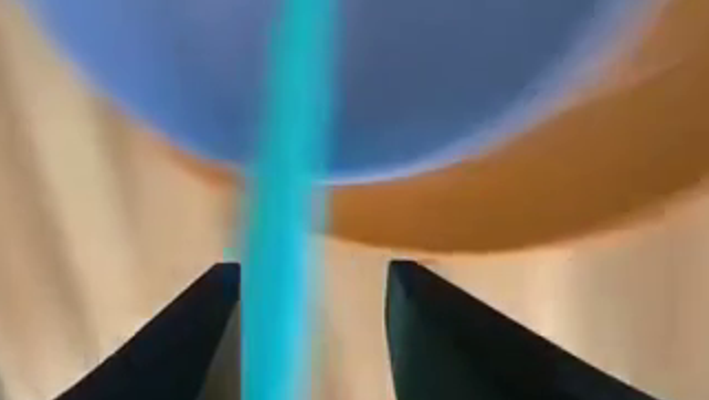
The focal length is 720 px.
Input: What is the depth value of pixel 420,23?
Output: 17.1 centimetres
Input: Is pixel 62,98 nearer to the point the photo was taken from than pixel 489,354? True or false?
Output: false
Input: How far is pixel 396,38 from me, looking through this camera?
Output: 17.2 centimetres
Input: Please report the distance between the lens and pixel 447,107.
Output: 15.3 centimetres
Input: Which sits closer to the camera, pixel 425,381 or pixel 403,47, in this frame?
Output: pixel 425,381
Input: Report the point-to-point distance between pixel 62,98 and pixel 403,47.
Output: 17.4 centimetres
